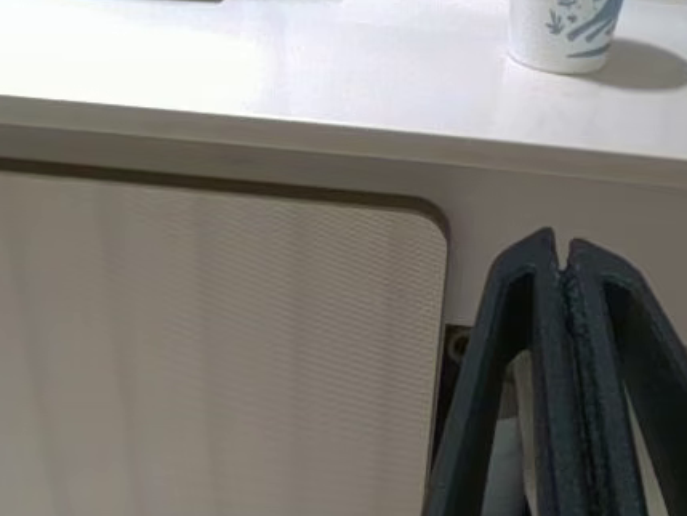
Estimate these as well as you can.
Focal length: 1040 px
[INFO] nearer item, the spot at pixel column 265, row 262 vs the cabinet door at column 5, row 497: spot at pixel column 265, row 262
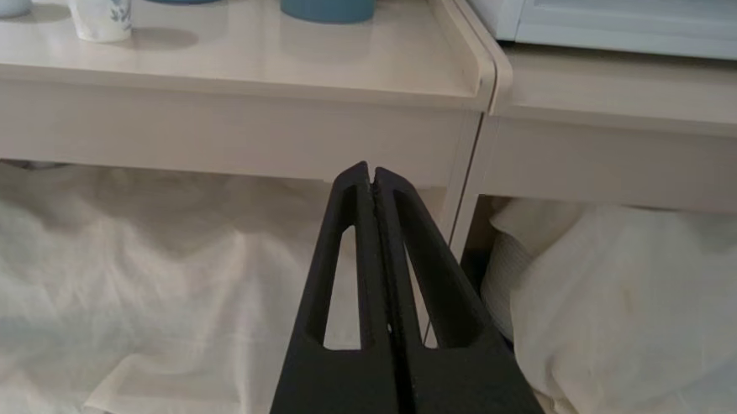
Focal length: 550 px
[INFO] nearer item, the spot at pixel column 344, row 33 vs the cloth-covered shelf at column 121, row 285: spot at pixel column 344, row 33
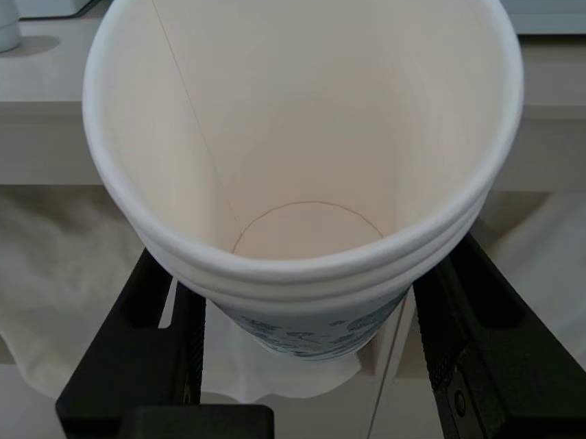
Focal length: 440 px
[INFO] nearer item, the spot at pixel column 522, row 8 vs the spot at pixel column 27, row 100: spot at pixel column 27, row 100
